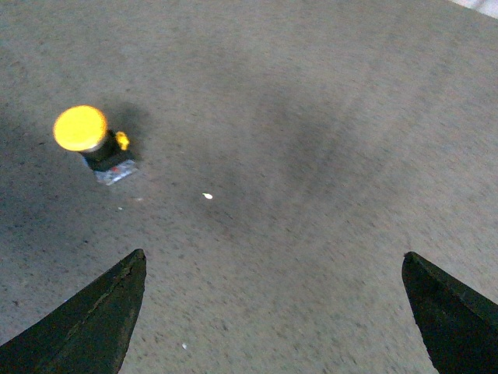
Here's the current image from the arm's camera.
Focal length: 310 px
What's the fingertip-to-target distance if the target is the yellow button at column 80, row 128? A rough figure will do. Answer in a sentence. -> The gap is 178 millimetres.
